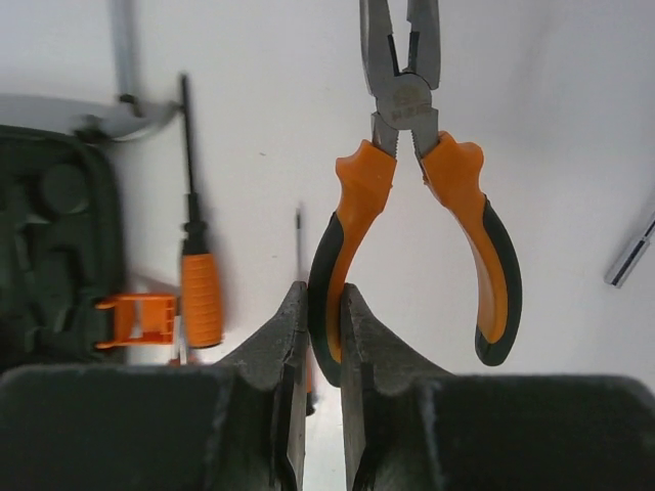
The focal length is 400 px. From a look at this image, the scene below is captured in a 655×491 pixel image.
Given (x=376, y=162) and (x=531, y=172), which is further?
(x=531, y=172)

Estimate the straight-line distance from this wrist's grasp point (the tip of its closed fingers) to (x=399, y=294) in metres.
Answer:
0.135

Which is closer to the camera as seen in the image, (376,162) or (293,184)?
(376,162)

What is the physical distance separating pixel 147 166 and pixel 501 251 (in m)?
0.247

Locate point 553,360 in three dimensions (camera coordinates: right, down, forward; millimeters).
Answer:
(151, 78, 269)

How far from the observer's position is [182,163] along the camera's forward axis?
0.279 m

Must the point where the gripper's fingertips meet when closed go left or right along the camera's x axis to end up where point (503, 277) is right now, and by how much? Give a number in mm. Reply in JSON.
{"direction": "right", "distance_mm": 59}

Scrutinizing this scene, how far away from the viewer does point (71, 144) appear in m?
0.255

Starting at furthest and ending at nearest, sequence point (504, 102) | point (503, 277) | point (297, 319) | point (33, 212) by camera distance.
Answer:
1. point (33, 212)
2. point (504, 102)
3. point (503, 277)
4. point (297, 319)

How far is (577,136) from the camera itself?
0.822 ft

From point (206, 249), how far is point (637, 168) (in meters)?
0.284

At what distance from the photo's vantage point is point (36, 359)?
0.968ft

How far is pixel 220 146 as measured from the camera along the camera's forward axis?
0.903 feet

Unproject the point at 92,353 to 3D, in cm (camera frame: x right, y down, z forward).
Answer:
(-16.2, 7.3, 26.9)

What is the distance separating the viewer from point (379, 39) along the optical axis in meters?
0.111

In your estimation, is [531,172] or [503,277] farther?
[531,172]

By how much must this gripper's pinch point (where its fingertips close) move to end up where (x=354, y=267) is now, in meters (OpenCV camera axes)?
(0.018, -0.002, 0.126)

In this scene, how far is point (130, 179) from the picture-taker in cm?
28.5

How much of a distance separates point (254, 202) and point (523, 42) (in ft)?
0.660

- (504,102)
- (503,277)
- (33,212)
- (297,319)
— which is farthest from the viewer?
(33,212)

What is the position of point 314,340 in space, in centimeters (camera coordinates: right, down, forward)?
(-0.6, 3.3, 13.9)

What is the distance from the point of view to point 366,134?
0.866 ft

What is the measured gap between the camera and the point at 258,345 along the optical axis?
8.9 cm

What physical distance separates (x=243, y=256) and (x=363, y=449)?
9.09 inches

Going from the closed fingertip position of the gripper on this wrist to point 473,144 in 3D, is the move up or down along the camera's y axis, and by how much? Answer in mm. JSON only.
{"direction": "up", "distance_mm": 47}

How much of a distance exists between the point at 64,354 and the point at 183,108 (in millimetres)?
203

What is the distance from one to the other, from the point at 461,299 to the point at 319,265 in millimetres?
169
